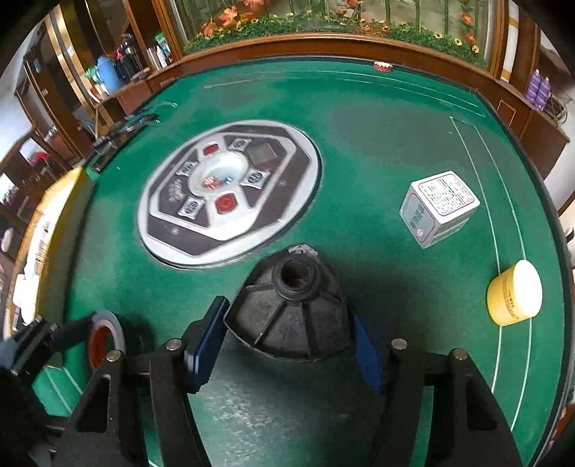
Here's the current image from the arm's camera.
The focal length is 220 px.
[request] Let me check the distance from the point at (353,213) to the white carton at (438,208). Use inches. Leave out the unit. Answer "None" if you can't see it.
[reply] 2.6
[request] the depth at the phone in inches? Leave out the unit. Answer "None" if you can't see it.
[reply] None
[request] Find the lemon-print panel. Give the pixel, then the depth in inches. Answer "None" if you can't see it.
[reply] None
